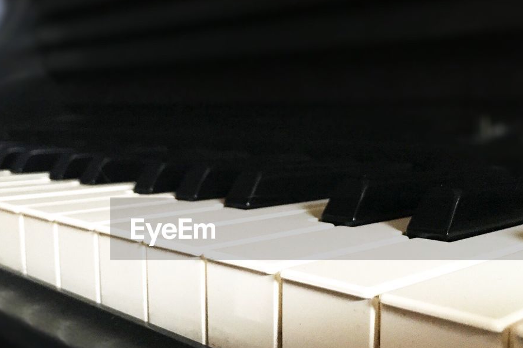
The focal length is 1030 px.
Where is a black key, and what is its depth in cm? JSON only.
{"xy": [393, 193], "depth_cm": 28.2}
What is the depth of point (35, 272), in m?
0.317
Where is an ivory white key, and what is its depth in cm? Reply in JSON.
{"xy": [223, 238], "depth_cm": 26.2}
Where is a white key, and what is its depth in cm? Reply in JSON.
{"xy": [261, 285], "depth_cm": 23.5}
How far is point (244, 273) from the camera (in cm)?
23.9
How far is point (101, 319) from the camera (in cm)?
28.2
